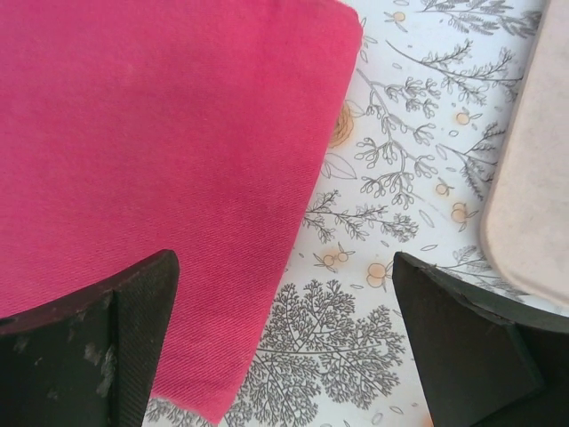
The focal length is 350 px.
[request] Which horizontal side of the robot's hand does the pale beige tray seen at (524,229) occupy in the photo?
[reply] Right
[request] To get to the magenta cloth seen at (169,124) in this view, which way must the pale beige tray seen at (524,229) slide, left or right?
[reply] Left
[request] For moving the pale beige tray seen at (524,229) to the magenta cloth seen at (169,124), state the direction in the image: up or down.
[reply] Up
[request] Along the gripper's pointing axis, does a displacement of 4 centimetres bring the fingertips beyond the plane level with the pale beige tray seen at (524,229)? True or false?
[reply] False
